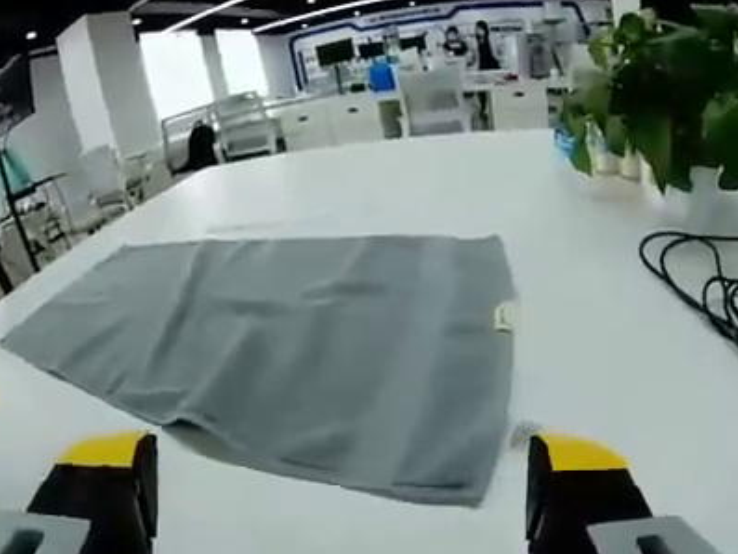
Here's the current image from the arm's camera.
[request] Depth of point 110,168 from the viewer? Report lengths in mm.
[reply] The camera is 2881 mm from point 110,168.
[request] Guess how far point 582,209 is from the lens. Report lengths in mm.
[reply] Estimated at 510 mm.
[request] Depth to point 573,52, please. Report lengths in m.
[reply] It's about 2.589 m away.
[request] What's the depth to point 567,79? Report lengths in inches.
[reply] 88.8 in, roughly.
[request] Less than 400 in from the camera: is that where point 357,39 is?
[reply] Yes.
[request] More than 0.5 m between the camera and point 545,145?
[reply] Yes.
